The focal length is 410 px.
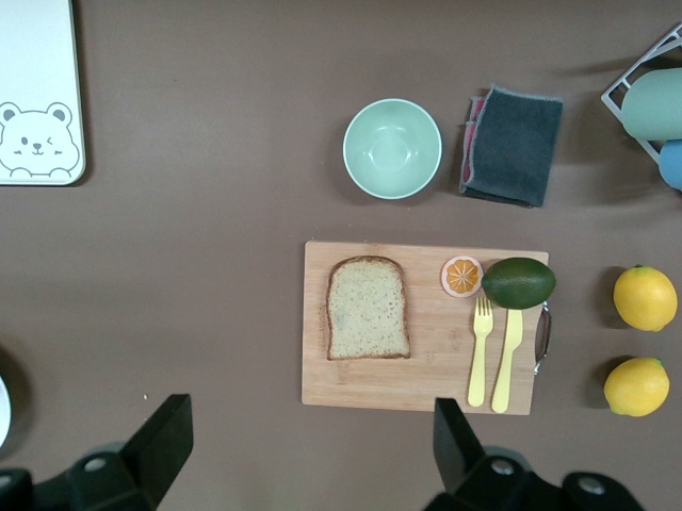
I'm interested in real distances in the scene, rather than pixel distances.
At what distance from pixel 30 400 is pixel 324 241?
0.519m

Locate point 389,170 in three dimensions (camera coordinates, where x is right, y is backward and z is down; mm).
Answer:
(61, -547, -115)

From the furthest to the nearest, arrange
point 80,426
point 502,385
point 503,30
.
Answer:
point 80,426 > point 502,385 > point 503,30

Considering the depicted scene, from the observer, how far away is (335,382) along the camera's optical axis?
0.592 meters

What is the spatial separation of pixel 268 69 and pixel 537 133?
0.362 metres

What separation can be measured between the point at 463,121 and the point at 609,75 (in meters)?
0.195

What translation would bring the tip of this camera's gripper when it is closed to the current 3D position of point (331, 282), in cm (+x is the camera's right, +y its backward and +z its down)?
(-0.5, -40.6, -2.5)

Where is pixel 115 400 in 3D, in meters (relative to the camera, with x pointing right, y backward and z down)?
(-0.348, -0.624, 0.219)

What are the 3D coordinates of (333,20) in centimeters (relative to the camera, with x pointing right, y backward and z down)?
(-1.4, -53.4, -30.9)

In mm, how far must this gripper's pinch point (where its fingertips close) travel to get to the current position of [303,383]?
451

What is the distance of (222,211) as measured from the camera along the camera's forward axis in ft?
1.888

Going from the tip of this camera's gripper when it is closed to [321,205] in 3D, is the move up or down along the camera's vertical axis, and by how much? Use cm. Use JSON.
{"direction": "up", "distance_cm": 13.0}

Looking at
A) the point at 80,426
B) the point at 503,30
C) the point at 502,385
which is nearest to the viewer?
the point at 503,30

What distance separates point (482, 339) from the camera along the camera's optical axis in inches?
22.32

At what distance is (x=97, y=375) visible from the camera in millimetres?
619

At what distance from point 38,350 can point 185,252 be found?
28.0 centimetres

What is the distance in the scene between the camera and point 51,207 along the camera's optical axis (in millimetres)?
584

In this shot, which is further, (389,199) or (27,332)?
(27,332)

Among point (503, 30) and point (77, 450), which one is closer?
point (503, 30)

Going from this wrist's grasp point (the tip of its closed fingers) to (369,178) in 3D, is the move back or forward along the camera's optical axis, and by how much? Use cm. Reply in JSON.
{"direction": "forward", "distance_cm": 37.4}

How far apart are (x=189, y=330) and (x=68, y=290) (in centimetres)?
18.7

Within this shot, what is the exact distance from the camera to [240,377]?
2.002 ft

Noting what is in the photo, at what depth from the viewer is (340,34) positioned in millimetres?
536

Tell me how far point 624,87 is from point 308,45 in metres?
0.414

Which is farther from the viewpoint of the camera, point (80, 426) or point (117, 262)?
point (80, 426)

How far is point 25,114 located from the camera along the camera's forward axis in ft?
1.842

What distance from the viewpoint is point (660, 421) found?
59.5 cm
